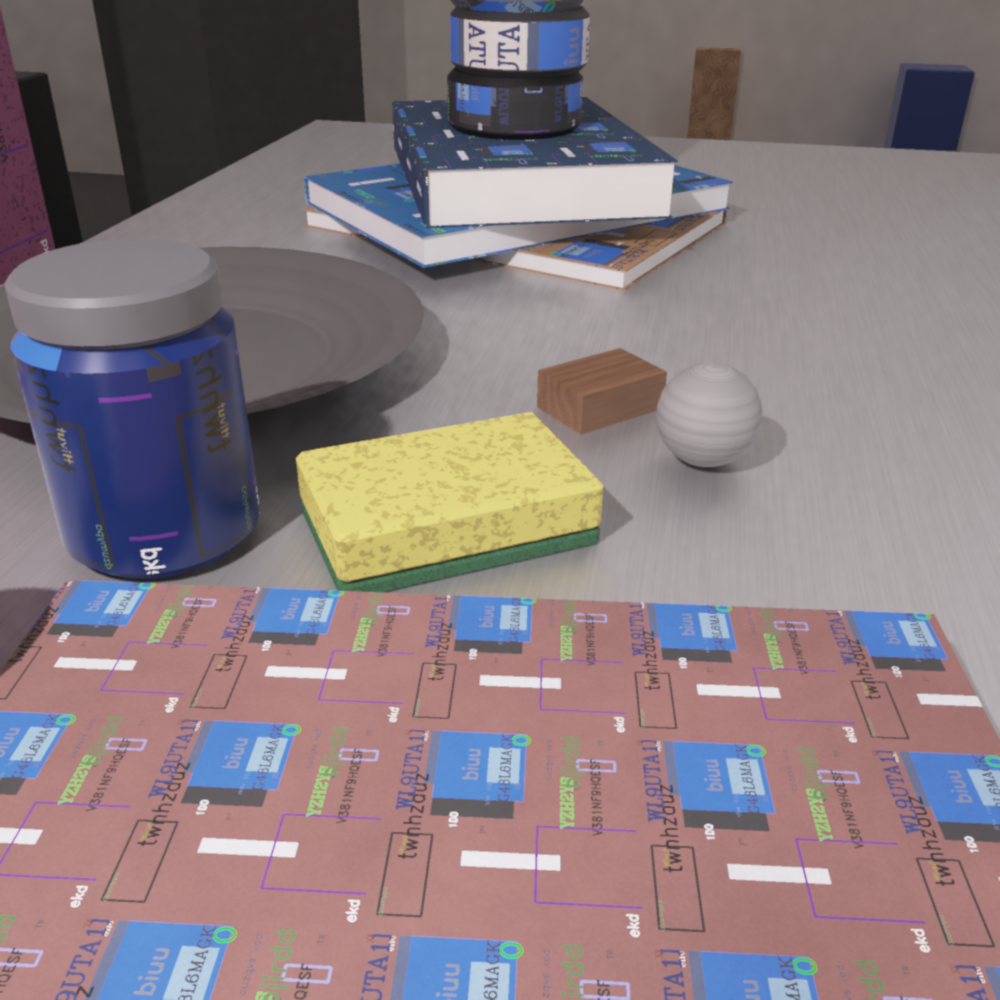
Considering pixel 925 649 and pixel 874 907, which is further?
pixel 925 649

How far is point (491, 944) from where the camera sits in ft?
0.62

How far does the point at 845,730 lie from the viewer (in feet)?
0.78

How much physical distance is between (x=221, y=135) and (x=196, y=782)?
159.7cm

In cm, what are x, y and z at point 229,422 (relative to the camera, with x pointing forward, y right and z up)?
(31.0, -8.4, 2.4)

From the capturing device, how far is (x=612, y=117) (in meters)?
0.67

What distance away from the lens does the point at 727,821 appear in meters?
0.21

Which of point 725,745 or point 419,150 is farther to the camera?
point 419,150

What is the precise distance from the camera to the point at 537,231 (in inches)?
23.19

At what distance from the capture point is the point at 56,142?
1.99 metres

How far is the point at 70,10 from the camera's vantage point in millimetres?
3413

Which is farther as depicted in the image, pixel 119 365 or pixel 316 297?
pixel 316 297

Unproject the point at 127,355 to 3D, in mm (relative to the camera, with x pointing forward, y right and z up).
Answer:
(280, -105, 41)

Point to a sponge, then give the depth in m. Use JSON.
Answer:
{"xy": [446, 502], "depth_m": 0.316}

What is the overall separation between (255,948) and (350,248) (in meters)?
0.50

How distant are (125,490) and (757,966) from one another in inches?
8.45

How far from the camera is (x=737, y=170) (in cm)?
81.1

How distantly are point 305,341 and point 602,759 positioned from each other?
12.23 inches
